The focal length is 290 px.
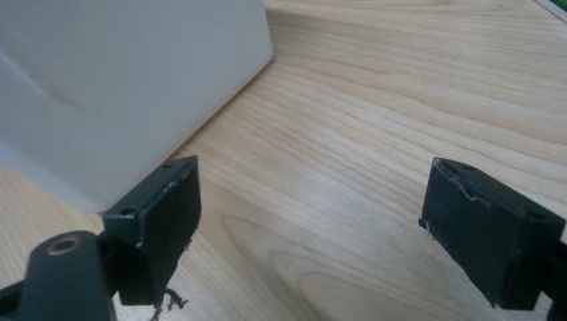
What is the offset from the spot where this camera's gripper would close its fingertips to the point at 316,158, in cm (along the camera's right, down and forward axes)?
(0.8, -0.7, 3.6)

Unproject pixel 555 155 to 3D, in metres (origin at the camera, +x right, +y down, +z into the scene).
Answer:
(0.117, -0.002, 0.124)

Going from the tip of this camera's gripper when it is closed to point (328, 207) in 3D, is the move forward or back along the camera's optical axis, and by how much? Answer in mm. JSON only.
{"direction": "forward", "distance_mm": 18}

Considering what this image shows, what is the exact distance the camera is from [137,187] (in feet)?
0.245

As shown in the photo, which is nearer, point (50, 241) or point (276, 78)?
point (50, 241)

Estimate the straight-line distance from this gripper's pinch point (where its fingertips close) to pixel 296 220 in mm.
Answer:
27

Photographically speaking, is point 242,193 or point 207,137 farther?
point 207,137

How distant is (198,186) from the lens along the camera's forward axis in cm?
9.8

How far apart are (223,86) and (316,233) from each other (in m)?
0.103

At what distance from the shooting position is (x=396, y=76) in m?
0.176

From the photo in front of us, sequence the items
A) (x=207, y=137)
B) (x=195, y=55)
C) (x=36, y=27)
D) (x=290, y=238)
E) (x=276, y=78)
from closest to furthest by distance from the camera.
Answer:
(x=36, y=27) → (x=290, y=238) → (x=195, y=55) → (x=207, y=137) → (x=276, y=78)

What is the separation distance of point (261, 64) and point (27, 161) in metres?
0.134

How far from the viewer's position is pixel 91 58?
10.9 cm

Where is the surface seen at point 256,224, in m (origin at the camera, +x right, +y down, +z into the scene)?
(-0.012, 0.029, 0.132)

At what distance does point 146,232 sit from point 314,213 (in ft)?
0.260

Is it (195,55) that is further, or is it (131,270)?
(195,55)

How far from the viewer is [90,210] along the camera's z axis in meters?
0.140

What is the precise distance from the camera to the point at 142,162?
0.149 m

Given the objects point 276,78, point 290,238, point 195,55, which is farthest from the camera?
point 276,78

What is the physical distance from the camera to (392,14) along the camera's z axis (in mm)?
221

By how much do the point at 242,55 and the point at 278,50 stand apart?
0.055m

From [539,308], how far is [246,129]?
14.4 cm

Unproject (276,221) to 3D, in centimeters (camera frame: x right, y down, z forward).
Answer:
(-0.3, 2.8, 13.1)

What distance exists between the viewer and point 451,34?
19.1 cm

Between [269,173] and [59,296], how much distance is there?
107mm

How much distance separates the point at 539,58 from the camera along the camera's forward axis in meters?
0.162

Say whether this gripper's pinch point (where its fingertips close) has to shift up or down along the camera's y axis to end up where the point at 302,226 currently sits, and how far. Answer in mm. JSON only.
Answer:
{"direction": "down", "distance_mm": 22}
